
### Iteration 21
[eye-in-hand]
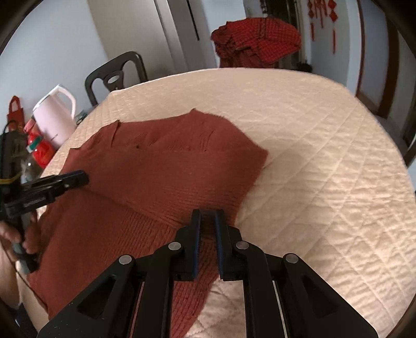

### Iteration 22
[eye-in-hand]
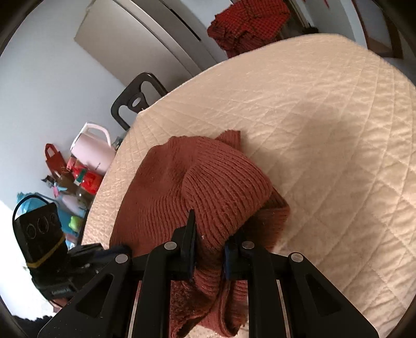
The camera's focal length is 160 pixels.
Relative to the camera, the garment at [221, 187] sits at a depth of 11 cm.
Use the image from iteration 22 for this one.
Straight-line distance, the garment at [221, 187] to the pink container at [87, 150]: 63 cm.
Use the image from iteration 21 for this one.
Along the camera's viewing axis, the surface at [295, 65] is 225 cm out.
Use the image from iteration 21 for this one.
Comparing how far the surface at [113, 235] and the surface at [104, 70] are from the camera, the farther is the surface at [104, 70].
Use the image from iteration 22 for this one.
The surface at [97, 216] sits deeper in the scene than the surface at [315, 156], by 27 cm.
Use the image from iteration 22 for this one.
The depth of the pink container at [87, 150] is 51 cm.
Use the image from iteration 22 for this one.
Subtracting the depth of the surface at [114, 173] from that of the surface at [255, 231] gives -37 cm.
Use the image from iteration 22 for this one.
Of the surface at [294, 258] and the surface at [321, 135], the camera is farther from the surface at [321, 135].
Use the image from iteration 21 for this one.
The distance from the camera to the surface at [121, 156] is 21 cm.
